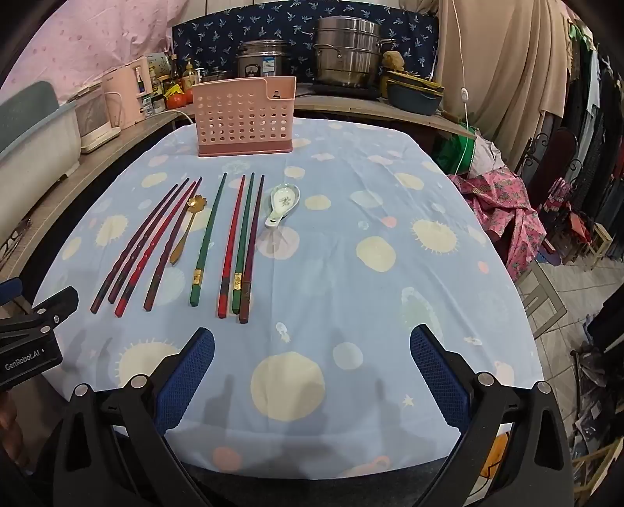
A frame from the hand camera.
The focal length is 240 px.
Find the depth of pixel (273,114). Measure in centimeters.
approx. 36.8 cm
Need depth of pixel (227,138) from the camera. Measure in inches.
approx. 15.0 in
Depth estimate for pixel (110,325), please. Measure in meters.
approx. 0.170 m
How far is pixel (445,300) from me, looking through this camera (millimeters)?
approx. 215 mm
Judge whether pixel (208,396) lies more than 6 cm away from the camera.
yes
